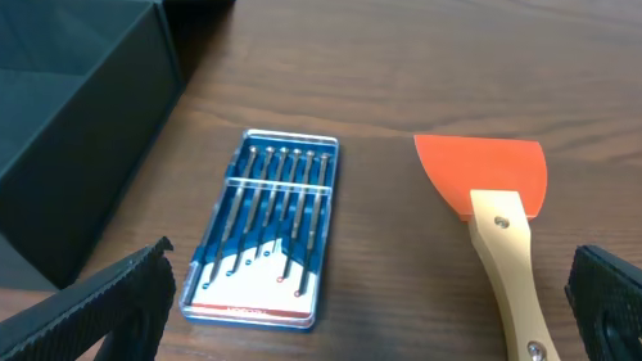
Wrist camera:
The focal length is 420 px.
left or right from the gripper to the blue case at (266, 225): Left.
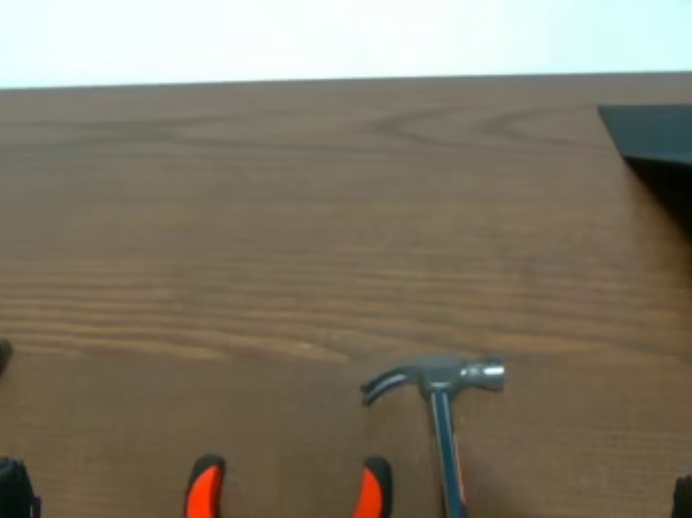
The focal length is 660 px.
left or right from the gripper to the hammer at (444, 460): Right.
